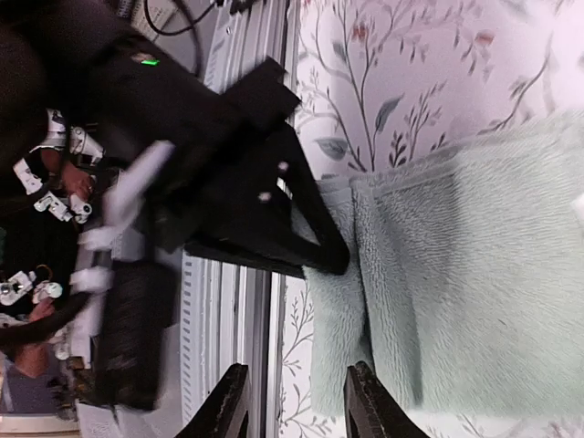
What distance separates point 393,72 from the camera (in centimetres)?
19.2

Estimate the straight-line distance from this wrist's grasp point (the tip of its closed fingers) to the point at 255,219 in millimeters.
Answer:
66

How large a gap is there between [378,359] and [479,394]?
0.062 meters

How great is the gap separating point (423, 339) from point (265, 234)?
10.5 centimetres

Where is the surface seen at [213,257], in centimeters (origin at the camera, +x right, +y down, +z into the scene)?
(-4.1, 2.1, 15.8)

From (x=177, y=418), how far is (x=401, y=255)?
1.179 feet

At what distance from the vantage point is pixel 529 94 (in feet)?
0.418

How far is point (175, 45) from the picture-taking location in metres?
0.540

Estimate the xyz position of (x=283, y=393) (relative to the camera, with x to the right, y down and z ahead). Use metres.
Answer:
(-0.008, 0.140, 0.219)

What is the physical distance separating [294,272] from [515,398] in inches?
5.52

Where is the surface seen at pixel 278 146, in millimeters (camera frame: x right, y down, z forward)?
(-7, -33, 142)

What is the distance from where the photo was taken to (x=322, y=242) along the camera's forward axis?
0.159m

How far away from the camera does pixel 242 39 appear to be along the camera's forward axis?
13.50 inches

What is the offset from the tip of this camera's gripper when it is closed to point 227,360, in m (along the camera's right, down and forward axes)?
(-0.064, 0.086, 0.179)

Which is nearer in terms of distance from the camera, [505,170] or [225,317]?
[505,170]

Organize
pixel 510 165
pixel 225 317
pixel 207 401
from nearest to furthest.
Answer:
pixel 207 401, pixel 510 165, pixel 225 317

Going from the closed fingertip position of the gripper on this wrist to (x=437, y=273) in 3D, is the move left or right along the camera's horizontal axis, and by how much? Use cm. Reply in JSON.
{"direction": "right", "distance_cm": 7.7}

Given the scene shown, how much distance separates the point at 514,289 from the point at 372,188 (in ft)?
0.338

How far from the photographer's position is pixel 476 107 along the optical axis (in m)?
0.150

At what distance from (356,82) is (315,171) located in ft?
0.244

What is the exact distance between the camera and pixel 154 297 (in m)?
0.093

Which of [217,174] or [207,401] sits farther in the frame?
[217,174]

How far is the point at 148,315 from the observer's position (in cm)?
9.0

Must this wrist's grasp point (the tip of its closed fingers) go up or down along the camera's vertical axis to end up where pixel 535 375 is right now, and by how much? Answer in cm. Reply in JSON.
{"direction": "down", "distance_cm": 2.6}

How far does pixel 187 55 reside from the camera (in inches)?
18.59

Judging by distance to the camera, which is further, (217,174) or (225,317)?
(225,317)

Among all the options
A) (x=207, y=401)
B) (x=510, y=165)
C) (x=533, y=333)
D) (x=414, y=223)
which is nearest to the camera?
(x=207, y=401)
